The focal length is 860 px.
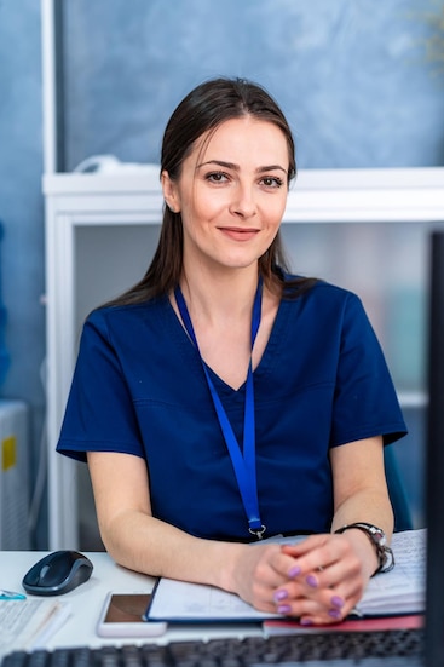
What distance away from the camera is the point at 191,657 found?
0.80 m

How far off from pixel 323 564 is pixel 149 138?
59.0 inches

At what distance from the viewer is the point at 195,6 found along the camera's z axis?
7.28ft

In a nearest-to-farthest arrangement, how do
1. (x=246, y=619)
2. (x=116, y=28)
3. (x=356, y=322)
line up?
1. (x=246, y=619)
2. (x=356, y=322)
3. (x=116, y=28)

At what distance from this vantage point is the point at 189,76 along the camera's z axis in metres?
2.24

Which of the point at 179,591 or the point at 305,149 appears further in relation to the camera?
the point at 305,149

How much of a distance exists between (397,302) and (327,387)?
28.4 inches

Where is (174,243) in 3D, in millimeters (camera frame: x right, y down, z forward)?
(-89, -168, 1613)

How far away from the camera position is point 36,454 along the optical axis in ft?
7.57

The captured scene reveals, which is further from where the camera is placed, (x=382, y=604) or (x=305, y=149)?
(x=305, y=149)

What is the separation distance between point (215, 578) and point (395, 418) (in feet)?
1.56

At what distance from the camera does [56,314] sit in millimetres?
1939

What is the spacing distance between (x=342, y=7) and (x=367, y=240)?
2.11ft

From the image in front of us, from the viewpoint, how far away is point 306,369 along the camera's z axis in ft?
4.81

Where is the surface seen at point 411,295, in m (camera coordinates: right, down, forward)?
(0.47, -0.09, 2.11)

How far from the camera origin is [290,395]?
1.45 metres

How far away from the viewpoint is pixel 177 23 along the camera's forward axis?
2.22 metres

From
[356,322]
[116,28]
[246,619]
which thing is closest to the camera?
[246,619]

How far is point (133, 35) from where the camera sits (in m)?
2.23

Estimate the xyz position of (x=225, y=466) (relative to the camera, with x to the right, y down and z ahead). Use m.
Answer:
(0.01, 0.21, 1.38)

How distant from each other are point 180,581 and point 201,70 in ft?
4.91

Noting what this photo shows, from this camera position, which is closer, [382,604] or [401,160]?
[382,604]

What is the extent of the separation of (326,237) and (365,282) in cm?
16
